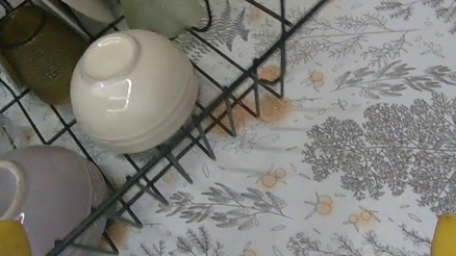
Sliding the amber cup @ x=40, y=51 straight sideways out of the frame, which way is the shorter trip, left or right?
Left
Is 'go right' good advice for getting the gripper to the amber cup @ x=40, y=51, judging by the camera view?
No
